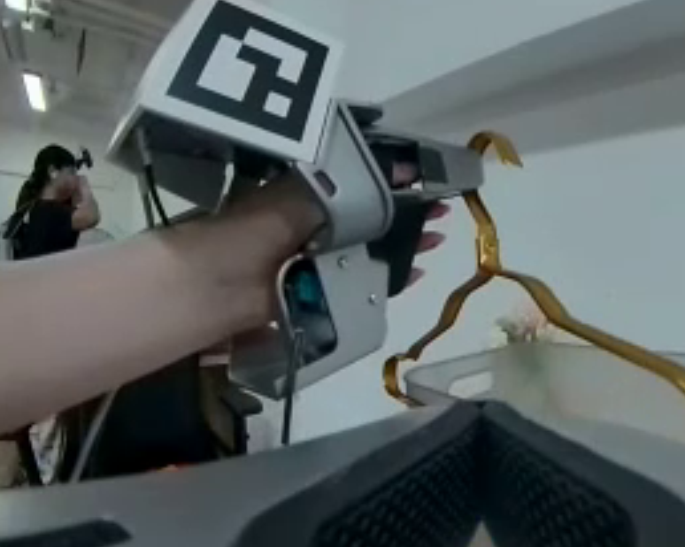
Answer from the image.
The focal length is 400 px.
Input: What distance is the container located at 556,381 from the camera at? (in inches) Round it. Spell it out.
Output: Twenty inches.
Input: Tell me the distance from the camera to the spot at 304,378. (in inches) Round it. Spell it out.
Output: Seven inches.
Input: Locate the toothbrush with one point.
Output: Toothbrush not visible.
